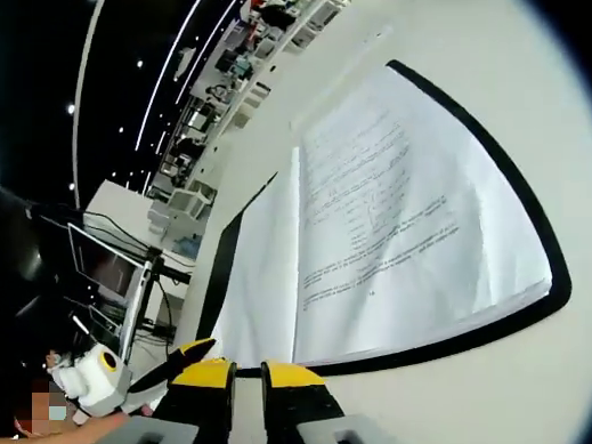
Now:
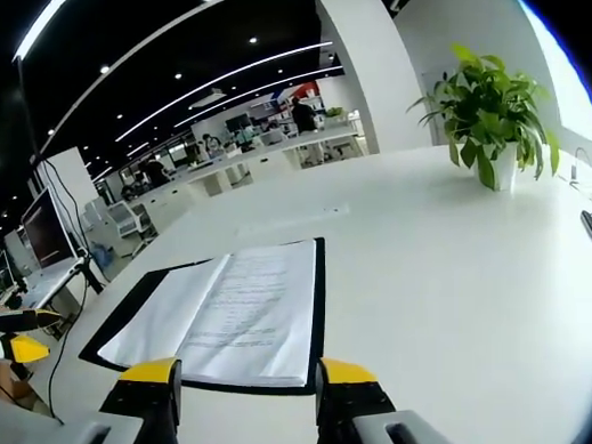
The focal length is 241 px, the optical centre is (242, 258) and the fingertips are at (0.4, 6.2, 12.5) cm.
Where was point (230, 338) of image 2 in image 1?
[375, 255]
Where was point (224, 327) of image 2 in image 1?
[352, 241]
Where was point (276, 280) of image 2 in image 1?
[382, 130]
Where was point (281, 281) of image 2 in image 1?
[390, 127]
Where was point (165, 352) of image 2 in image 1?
[280, 329]
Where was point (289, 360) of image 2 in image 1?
[512, 248]
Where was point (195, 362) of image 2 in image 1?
[334, 328]
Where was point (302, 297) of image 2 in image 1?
[439, 124]
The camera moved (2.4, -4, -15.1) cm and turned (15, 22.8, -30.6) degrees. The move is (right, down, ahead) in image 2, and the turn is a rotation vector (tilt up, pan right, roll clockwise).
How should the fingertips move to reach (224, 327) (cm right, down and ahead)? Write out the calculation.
Match in image 1: (352, 241)
Lens distortion: small
Corrected for the turn = (352, 241) rotated by (-15, -22.8, 30.6) degrees = (233, 333)
Parallax in x = 233 − 224 = 9 px, too small to triangulate
Depth by eye ≈ 32.8 cm
Right of the camera ≈ -2.6 cm
Down from the camera ≈ 9.6 cm
Offset = (right, down, depth) − fingertips = (-2.6, 9.6, 32.8) − (0.4, 6.2, 12.5) = (-3.0, 3.4, 20.3) cm
If I closed now, would that point be between the fingertips? no
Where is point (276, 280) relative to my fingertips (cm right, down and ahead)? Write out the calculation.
Match in image 1: (382, 130)
Lens distortion: too large to triangulate
Depth by eye ≈ 38.2 cm
Right of the camera = (x − centre x) × depth ÷ focal length = (276 − 242) × 38.2 ÷ 241 = 5.4 cm
Down from the camera = (y − centre y) × depth ÷ focal length = (280 − 258) × 38.2 ÷ 241 = 3.5 cm
Offset = (right, down, depth) − fingertips = (5.4, 3.5, 38.2) − (0.4, 6.2, 12.5) = (5.0, -2.7, 25.7) cm
If I closed now, would that point be between the fingertips? no
